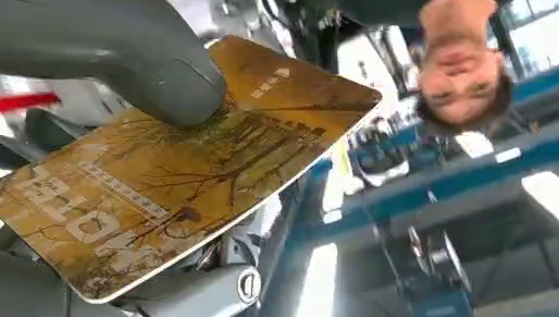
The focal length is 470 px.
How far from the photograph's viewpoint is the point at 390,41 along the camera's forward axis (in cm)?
219.8

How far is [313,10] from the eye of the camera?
2075 mm

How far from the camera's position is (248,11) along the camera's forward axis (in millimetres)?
2119

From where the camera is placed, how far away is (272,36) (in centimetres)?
208.7
